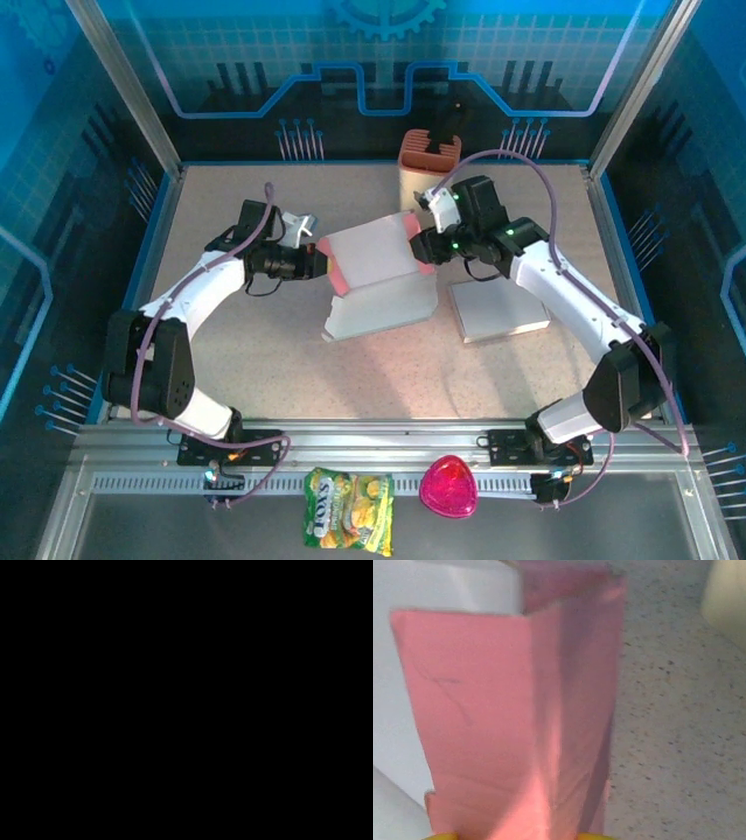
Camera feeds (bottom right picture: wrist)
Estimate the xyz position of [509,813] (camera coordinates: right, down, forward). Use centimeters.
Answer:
(-1.0, 2.4, 8.0)

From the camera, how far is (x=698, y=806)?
11.45 inches

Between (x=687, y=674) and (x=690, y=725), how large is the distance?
0.138 feet

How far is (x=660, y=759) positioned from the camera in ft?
1.00

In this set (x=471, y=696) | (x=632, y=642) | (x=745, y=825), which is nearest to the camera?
(x=471, y=696)

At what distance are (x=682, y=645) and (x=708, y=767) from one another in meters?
0.10

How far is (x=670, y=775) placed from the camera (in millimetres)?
300

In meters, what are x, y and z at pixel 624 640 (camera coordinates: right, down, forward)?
(0.054, -0.051, 0.342)

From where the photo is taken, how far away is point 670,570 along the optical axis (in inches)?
14.12

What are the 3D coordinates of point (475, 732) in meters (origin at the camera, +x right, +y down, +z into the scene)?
(-0.016, 0.006, 0.074)

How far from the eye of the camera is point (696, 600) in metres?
0.35

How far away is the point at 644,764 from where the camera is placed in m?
0.30

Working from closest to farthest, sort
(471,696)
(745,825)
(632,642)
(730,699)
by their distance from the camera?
(471,696) → (745,825) → (730,699) → (632,642)

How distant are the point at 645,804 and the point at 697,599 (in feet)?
0.58

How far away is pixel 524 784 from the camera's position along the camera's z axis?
75 millimetres

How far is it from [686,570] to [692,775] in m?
0.18

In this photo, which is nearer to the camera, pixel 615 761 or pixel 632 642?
pixel 615 761

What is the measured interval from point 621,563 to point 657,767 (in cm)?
18.8

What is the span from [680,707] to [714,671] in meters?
0.04

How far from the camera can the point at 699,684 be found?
321mm

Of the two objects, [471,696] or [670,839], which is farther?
[670,839]

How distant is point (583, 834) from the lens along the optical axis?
8.9 cm

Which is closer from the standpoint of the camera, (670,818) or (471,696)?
(471,696)
